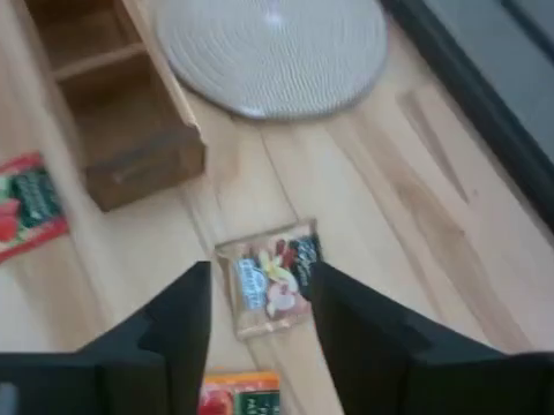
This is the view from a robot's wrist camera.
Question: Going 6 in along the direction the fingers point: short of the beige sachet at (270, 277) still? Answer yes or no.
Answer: No.

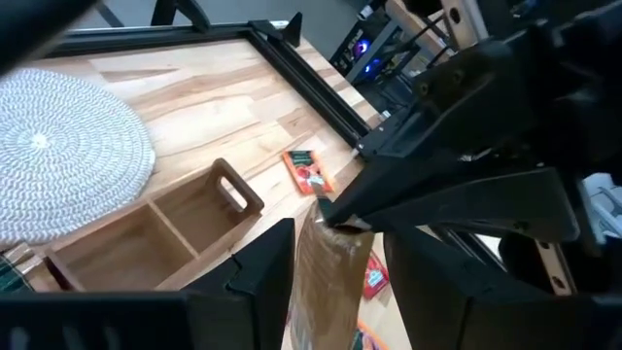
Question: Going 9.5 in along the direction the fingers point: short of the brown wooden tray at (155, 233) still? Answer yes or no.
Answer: No.

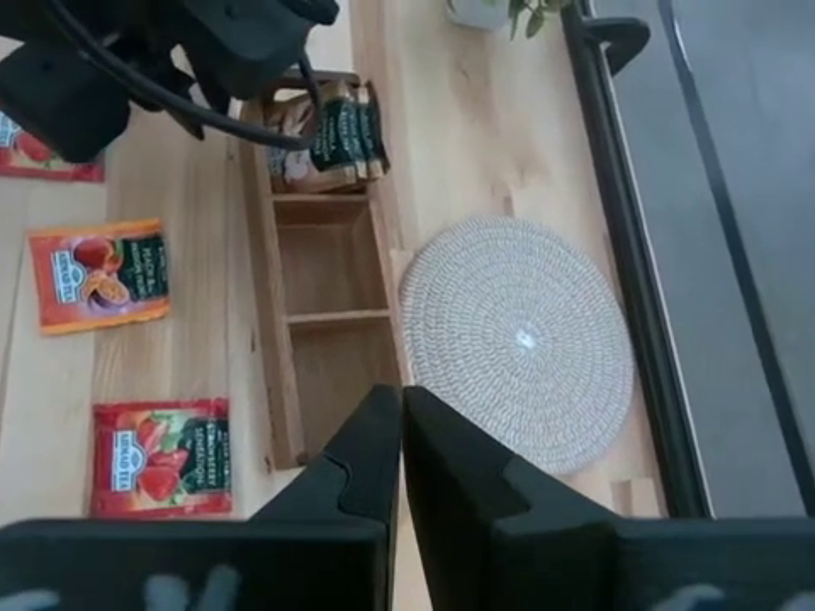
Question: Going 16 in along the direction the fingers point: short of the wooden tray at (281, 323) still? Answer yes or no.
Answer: No.

